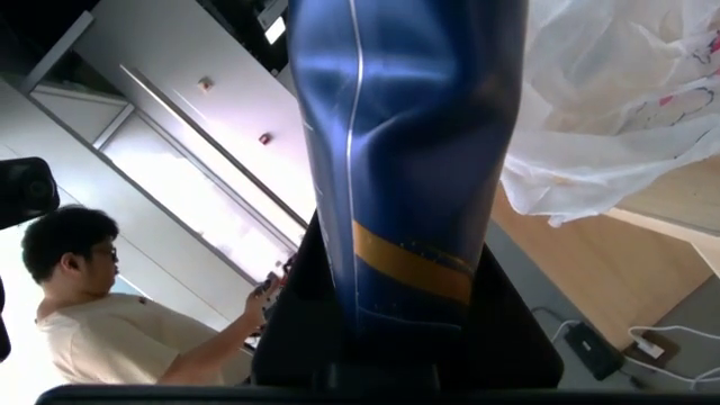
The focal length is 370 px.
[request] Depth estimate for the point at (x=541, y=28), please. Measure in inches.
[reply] 17.5 in
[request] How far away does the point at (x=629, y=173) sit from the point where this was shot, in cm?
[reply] 27.7 cm
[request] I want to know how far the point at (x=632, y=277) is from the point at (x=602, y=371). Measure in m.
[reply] 0.337 m
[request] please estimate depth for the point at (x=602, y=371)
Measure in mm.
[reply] 1214 mm
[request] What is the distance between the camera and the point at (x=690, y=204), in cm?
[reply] 28.2 cm
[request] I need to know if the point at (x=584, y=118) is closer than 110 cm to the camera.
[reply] Yes
